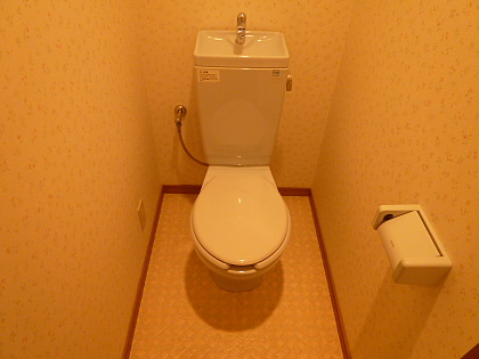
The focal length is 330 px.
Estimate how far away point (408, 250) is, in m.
0.707
